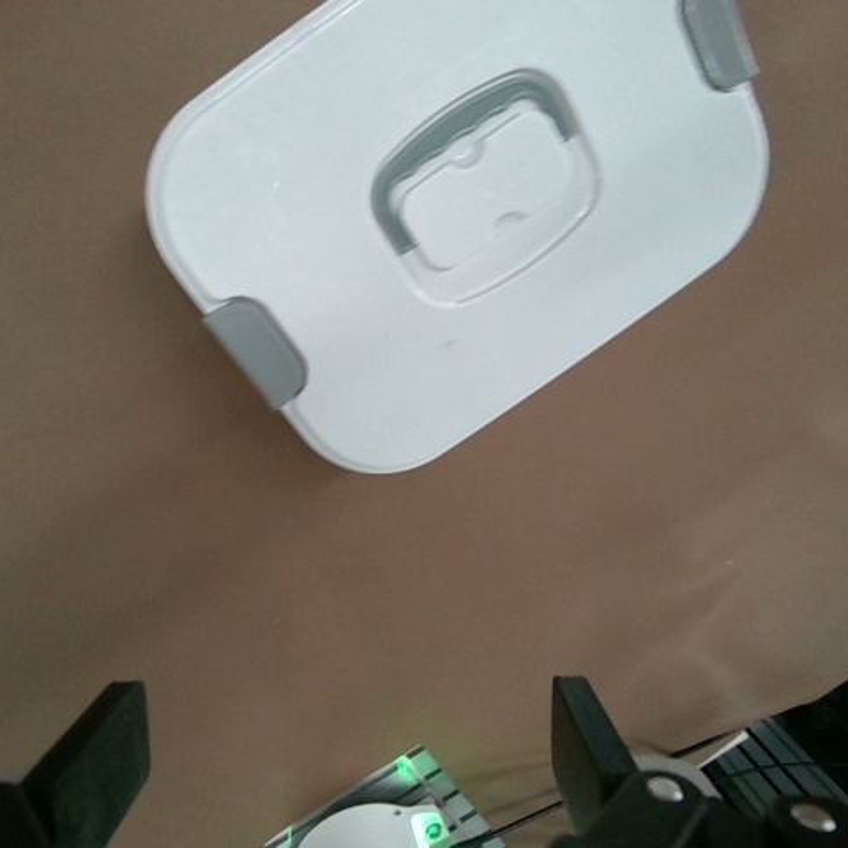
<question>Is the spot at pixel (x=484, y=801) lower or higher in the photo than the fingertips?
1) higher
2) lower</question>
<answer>2)</answer>
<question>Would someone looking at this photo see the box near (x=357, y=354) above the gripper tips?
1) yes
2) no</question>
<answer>1)</answer>
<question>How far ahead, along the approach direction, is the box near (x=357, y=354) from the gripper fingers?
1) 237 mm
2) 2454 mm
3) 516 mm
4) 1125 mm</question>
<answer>1)</answer>
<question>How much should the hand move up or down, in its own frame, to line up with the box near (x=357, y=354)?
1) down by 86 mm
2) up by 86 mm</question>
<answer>2)</answer>
